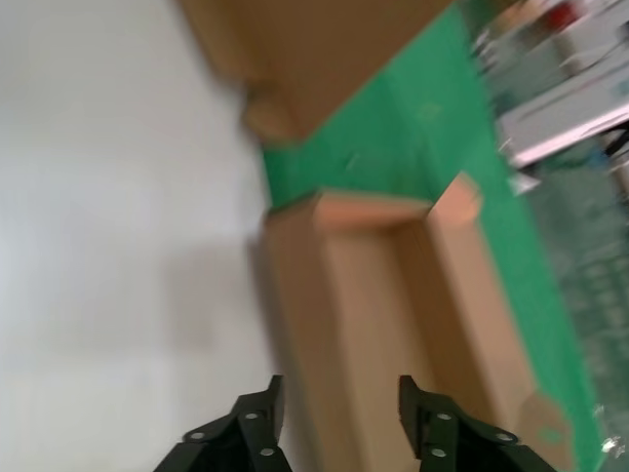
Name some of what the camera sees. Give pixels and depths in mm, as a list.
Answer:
- box (395, 311): 384 mm

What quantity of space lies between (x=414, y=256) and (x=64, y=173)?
303 millimetres

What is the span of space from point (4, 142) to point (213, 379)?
7.50 inches

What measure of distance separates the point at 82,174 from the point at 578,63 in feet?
21.21

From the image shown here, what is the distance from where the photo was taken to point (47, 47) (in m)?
0.27

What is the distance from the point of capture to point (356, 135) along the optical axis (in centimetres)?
44.3

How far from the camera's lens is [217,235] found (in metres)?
0.30

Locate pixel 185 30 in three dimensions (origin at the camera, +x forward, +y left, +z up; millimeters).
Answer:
(348, 112, 179)

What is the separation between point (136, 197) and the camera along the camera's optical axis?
0.27m

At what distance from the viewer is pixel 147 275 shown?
0.853 feet

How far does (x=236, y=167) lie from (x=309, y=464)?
0.779 feet

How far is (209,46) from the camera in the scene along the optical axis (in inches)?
13.18

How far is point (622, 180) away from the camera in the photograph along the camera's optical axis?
5.22m

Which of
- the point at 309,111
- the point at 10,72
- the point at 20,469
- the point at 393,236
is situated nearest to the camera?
the point at 20,469

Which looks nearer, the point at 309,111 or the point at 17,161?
the point at 17,161

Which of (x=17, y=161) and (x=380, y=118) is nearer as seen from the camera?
(x=17, y=161)

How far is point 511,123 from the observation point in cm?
221.2

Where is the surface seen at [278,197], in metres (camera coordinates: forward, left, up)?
(0.344, 0.031, 0.033)
